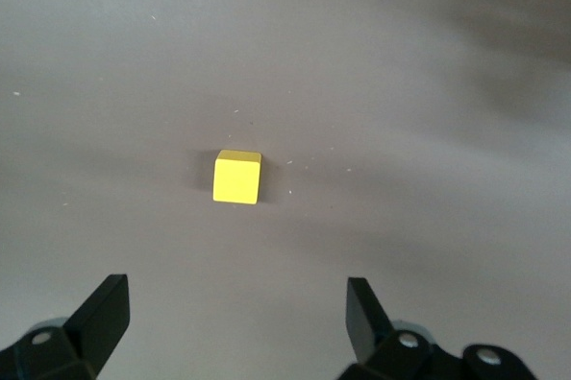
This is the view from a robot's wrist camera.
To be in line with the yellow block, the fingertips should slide 19 mm left.
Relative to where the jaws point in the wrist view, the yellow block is 12 mm up.
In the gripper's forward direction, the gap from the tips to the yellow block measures 249 mm.
